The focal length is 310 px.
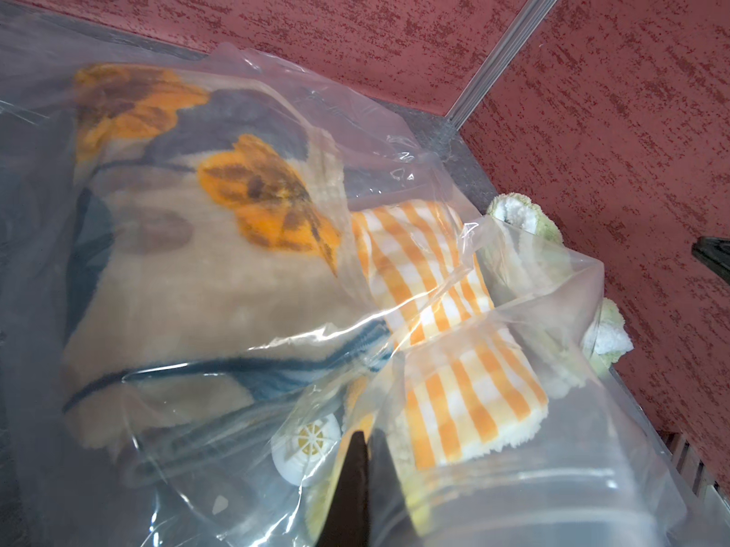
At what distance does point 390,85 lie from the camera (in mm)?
605

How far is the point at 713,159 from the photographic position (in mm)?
448

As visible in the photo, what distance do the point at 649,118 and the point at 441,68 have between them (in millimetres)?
371

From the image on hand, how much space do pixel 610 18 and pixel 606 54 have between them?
2.10 inches

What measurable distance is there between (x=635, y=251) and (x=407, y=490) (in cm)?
60.4

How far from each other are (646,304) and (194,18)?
2.658 ft

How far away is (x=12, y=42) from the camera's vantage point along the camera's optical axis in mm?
281

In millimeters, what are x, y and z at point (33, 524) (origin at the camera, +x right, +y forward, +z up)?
(-162, 152, -115)

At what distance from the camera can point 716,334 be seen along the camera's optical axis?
46.7 cm

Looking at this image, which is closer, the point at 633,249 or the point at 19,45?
the point at 19,45

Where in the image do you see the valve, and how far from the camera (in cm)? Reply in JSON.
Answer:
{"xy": [307, 439], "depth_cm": 18.3}

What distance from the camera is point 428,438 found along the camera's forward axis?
0.557ft

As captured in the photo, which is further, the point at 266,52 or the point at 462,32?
the point at 462,32

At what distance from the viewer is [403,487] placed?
0.160 metres

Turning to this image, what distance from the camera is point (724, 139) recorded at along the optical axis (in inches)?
17.20

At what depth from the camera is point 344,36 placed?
48.9cm

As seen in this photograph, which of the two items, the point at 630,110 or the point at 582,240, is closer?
the point at 630,110

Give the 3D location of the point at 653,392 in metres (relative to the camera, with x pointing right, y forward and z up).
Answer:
(0.510, 0.537, -0.197)
